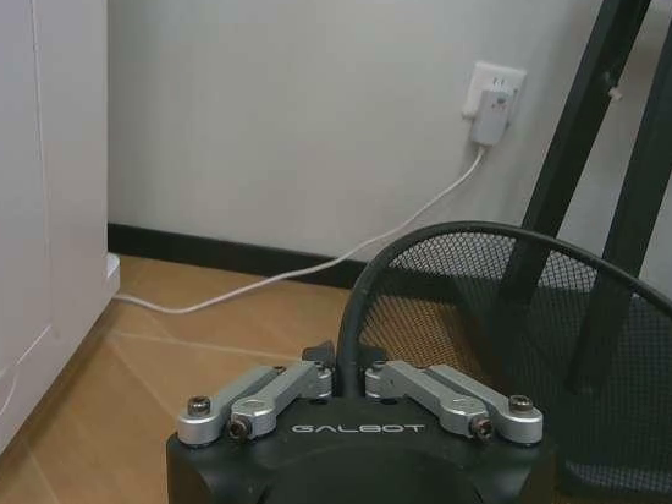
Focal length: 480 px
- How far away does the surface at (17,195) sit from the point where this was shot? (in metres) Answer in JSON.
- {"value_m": 0.376}
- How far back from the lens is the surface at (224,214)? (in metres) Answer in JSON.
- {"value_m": 0.866}
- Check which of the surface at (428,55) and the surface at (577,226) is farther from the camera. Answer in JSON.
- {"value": "surface at (577,226)"}
